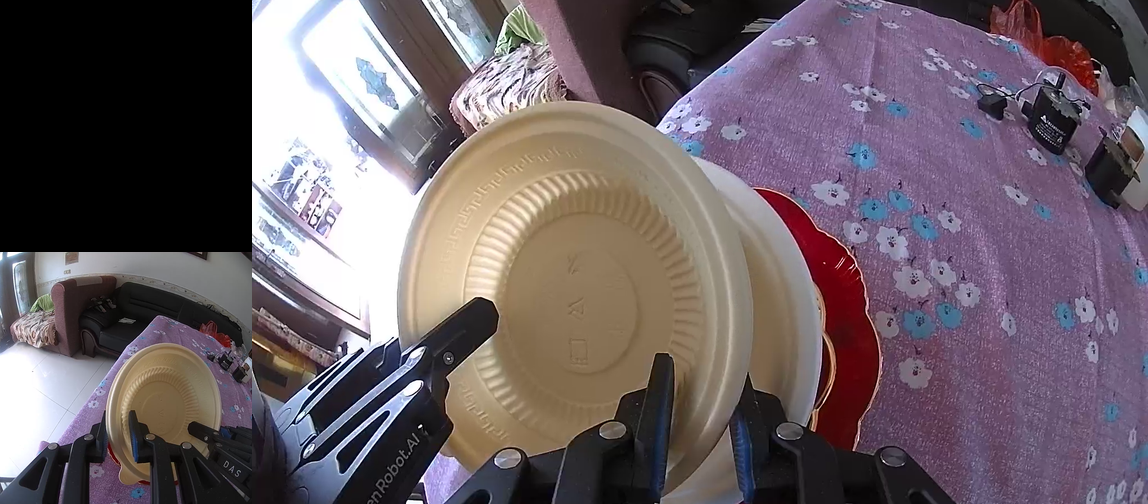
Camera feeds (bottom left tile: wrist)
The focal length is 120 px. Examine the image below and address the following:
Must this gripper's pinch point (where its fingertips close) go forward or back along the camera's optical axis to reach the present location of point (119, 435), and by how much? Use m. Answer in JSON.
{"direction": "back", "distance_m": 0.042}

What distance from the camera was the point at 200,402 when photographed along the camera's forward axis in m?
0.138

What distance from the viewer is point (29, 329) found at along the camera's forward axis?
1168 millimetres

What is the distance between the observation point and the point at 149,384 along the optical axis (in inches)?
5.69

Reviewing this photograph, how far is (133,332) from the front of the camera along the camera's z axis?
3.753ft

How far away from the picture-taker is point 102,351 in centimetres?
132.3

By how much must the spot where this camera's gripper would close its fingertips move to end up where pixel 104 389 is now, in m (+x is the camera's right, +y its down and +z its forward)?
(-0.039, -0.017, 0.115)

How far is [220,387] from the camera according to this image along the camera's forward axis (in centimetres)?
30.8

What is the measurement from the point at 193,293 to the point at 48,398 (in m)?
2.143

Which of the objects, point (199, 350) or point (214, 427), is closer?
point (214, 427)

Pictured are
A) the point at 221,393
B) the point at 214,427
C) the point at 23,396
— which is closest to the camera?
the point at 214,427

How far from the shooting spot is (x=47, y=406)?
36.78 inches

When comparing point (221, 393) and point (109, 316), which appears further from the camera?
point (109, 316)

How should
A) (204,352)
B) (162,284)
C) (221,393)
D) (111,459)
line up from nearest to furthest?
(111,459), (221,393), (204,352), (162,284)

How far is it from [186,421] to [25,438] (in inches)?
48.32

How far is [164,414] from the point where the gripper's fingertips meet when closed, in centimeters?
5.9

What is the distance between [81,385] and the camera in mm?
1145

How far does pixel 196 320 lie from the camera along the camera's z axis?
1.119m

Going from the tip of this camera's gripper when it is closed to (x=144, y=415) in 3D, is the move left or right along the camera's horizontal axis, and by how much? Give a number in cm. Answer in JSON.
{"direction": "right", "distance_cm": 2.9}

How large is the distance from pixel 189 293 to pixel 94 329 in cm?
133.3

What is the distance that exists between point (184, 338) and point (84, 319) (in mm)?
1010

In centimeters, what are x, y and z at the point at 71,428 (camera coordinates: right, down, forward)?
(-9.4, 8.9, 18.0)

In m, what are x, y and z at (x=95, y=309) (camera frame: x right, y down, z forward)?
(-0.313, -0.729, 1.079)

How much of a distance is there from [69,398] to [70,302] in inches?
36.33

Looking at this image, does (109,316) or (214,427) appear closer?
(214,427)

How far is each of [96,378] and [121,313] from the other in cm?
83.9

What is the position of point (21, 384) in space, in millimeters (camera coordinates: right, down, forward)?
(-1251, 59, 1017)
